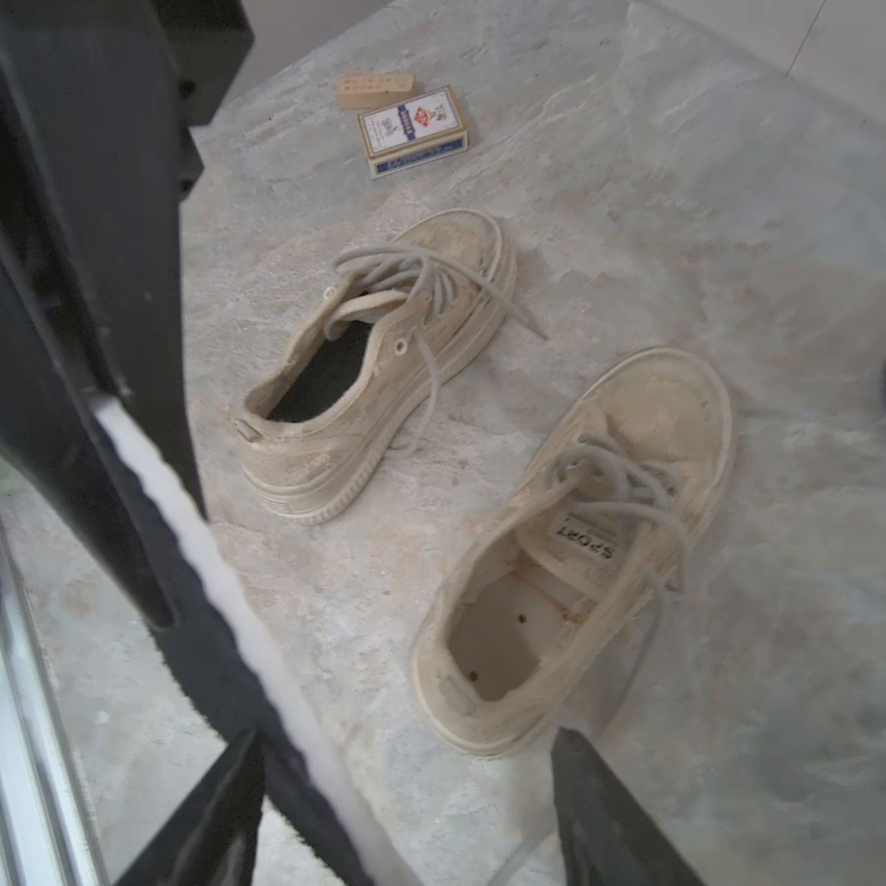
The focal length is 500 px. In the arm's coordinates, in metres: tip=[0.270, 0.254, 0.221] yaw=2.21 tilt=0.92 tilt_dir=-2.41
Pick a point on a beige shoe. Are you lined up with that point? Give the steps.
Beige shoe: pixel (409, 315)
Spot straight below the gripper: (445, 739)
Gap right in the image ~ -0.014 m
Gap up in the image ~ 0.200 m
Image right, in the arm's axes = (cos(yaw), sin(yaw)) = (cos(2.21), sin(2.21)) = (-0.597, 0.803)
Image up, in the arm's axes = (-sin(yaw), cos(yaw)) = (-0.803, -0.597)
Move = gap right * image right + gap up * image up = -0.014 * (-0.597, 0.803) + 0.200 * (-0.803, -0.597) = (-0.152, -0.131) m
Target = tip + move = (0.270, 0.254) + (-0.152, -0.131) = (0.118, 0.123) m
Length of the move = sqrt((-0.152)**2 + (-0.131)**2) = 0.201 m
Lined up (within 0.02 m)? 0.201 >= 0.02, so no
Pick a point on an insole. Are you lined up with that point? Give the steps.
Insole: pixel (335, 364)
Spot straight below the gripper: (445, 739)
Gap right in the image ~ -0.064 m
Gap up in the image ~ 0.197 m
Image right, in the arm's axes = (cos(yaw), sin(yaw)) = (cos(2.21), sin(2.21)) = (-0.597, 0.803)
Image up, in the arm's axes = (-sin(yaw), cos(yaw)) = (-0.803, -0.597)
Move = gap right * image right + gap up * image up = -0.064 * (-0.597, 0.803) + 0.197 * (-0.803, -0.597) = (-0.120, -0.169) m
Target = tip + move = (0.270, 0.254) + (-0.120, -0.169) = (0.150, 0.085) m
Length of the move = sqrt((-0.120)**2 + (-0.169)**2) = 0.207 m
Lined up (within 0.02 m)? 0.207 >= 0.02, so no
